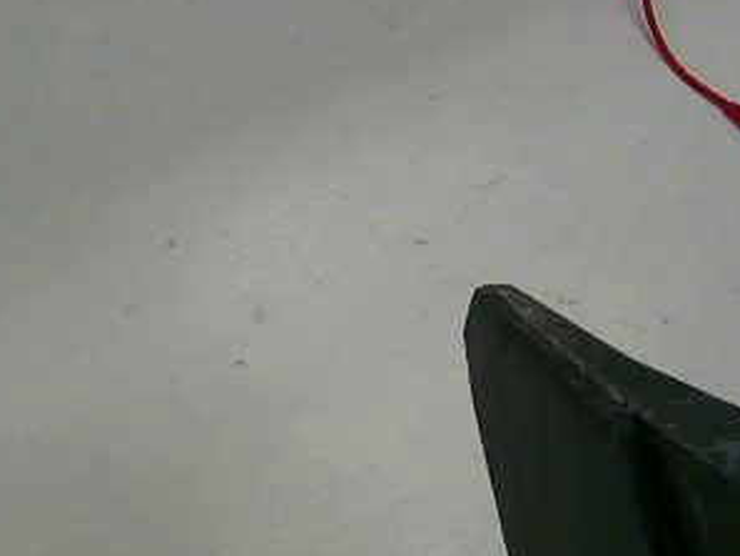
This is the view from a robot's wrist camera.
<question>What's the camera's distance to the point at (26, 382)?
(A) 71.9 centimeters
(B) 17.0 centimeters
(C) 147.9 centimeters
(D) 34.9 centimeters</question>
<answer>D</answer>
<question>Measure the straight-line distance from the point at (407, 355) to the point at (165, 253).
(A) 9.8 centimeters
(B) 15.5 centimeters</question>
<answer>A</answer>
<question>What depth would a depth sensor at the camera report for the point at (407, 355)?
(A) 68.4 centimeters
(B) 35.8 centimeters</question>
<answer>B</answer>
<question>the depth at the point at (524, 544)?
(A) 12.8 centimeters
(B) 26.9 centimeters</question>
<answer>A</answer>
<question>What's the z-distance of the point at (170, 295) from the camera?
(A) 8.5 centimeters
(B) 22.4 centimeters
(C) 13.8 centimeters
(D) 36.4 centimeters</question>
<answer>D</answer>
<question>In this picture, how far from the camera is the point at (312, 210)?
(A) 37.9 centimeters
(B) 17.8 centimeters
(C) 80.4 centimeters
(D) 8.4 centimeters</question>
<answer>A</answer>
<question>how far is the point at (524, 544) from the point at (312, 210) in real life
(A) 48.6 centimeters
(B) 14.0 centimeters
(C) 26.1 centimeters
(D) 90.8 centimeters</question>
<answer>C</answer>
